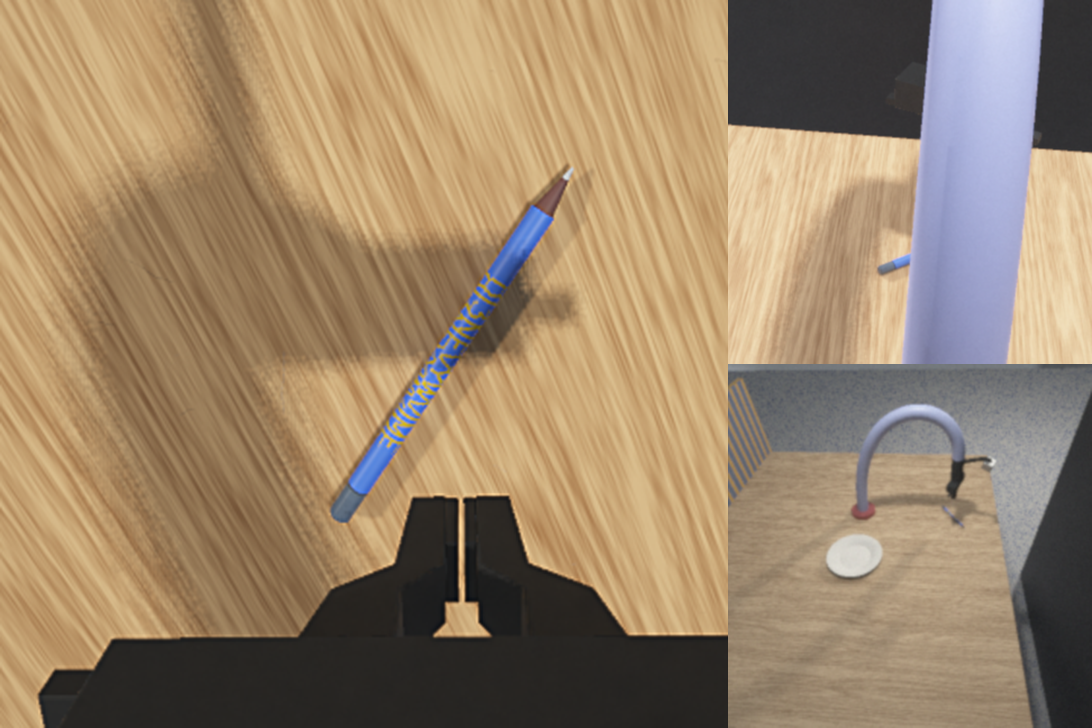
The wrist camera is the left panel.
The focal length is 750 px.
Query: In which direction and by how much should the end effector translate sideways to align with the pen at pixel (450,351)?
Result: left: 0.3 centimetres
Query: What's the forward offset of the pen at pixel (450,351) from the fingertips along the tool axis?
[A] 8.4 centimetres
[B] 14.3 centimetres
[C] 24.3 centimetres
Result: [A] 8.4 centimetres
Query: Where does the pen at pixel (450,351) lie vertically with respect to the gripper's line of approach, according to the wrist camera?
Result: up: 0.7 centimetres
